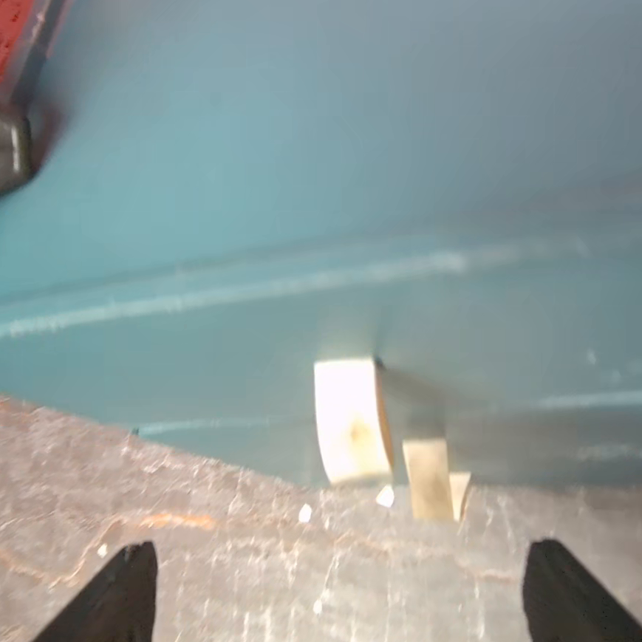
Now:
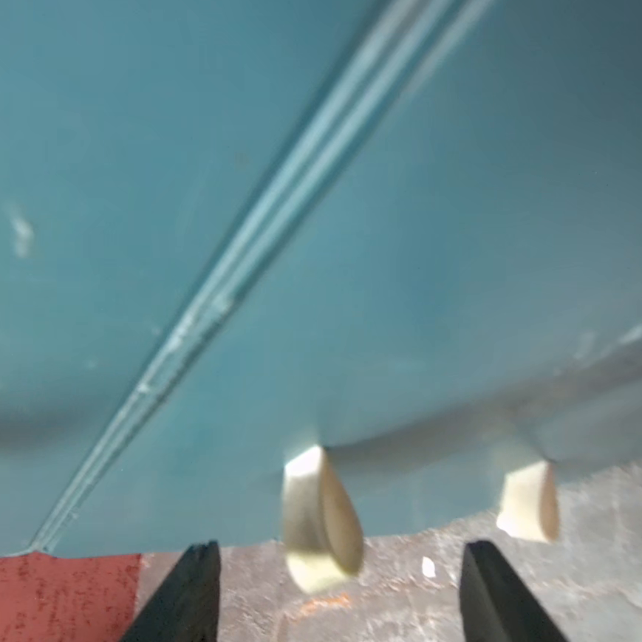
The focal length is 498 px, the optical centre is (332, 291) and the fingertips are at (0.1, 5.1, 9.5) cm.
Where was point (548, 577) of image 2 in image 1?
[406, 538]
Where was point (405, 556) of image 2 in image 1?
[285, 500]
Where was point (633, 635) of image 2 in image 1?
[452, 582]
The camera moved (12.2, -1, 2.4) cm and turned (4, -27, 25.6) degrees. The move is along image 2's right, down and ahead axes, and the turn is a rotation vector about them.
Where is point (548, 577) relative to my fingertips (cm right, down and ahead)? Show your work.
Same point in image 1: (406, 538)
Lens distortion: small
Without the rotation = (406, 538) rotated by (-4, 27, -25.6) degrees = (847, 522)
Disparity in x = 847 − 548 = 299 px
Pixels from centre = 847 − 332 = 515 px
Depth = (focal length × move right − pixels from centre × move ahead) / disparity = (498 × 12.2 − 515 × 2.4) / 299 = (6075.6 − 1236) / 299 = 4839.6 / 299 = 16.2 cm
Right of the camera ≈ 7.1 cm
Down from the camera ≈ 8.7 cm
From the fingertips = (right, down, depth) − fingertips = (7.1, 8.7, 16.2) − (0.1, 5.1, 9.5) = (7.0, 3.6, 6.7) cm
Between the fingers? no
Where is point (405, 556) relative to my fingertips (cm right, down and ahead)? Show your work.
Same point in image 1: (285, 500)
Lens distortion: small
Without the rotation = (285, 500) rotated by (-4, 27, -25.6) degrees = (648, 512)
Disparity in x = 648 − 405 = 243 px
Pixels from centre = 648 − 332 = 316 px
Depth = (focal length × move right − pixels from centre × move ahead) / disparity = (498 × 12.2 − 316 × 2.4) / 243 = (6075.6 − 758.4) / 243 = 5317.2 / 243 = 21.9 cm
Right of the camera ≈ 3.3 cm
Down from the camera ≈ 10.9 cm
From the fingertips = (right, down, depth) − fingertips = (3.3, 10.9, 21.9) − (0.1, 5.1, 9.5) = (3.2, 5.8, 12.4) cm
Between the fingers? no
